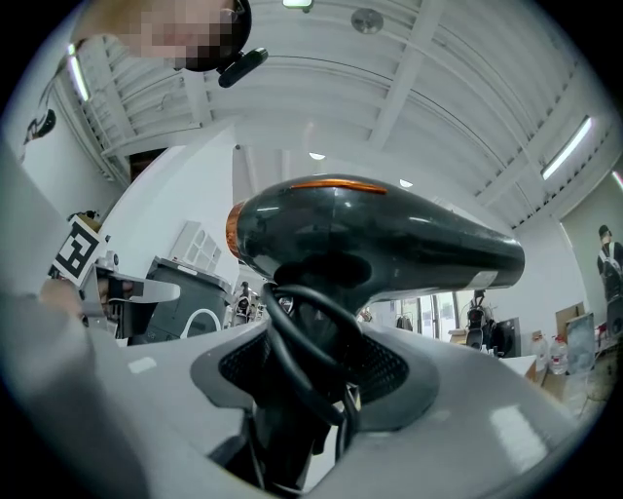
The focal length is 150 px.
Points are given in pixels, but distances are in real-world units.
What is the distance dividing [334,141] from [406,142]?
777 millimetres

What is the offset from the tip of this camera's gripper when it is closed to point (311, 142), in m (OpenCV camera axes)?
(-0.011, -1.090, 1.160)

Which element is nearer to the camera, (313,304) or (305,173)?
(313,304)

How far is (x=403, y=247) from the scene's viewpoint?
3.16 inches

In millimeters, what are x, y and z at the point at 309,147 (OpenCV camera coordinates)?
(-47, -987, 1280)

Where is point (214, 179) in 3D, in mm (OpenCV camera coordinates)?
(-1671, -1150, 2068)

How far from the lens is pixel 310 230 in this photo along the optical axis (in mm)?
85

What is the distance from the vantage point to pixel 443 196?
1.42 metres

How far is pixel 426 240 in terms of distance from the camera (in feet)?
0.26

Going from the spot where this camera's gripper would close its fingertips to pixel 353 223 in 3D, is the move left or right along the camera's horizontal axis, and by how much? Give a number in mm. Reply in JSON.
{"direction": "right", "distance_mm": 30}

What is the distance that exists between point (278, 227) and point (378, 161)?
1.65 meters

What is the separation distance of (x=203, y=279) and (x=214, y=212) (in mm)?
2059

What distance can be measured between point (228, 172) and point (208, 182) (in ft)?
2.26

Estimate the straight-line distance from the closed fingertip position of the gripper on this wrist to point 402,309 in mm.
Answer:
6603

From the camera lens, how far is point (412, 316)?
15.081ft

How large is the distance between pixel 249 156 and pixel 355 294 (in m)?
5.66

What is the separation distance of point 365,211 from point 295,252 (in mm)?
49

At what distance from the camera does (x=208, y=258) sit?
2246 mm

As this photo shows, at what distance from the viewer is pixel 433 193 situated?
1417 millimetres

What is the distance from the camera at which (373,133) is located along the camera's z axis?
1.19 metres

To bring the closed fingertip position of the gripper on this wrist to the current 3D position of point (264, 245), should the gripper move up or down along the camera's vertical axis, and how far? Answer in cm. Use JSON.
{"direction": "up", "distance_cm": 5.5}

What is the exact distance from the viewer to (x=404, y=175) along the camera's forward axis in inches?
53.50

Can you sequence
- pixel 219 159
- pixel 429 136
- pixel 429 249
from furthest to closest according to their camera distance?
pixel 219 159 > pixel 429 136 > pixel 429 249

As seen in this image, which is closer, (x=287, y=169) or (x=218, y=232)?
(x=218, y=232)

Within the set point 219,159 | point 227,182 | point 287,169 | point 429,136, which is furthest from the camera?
point 287,169

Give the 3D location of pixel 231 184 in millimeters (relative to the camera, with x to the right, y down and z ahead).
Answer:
(-1738, -1333, 2713)

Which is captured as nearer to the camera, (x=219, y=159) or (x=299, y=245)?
(x=299, y=245)
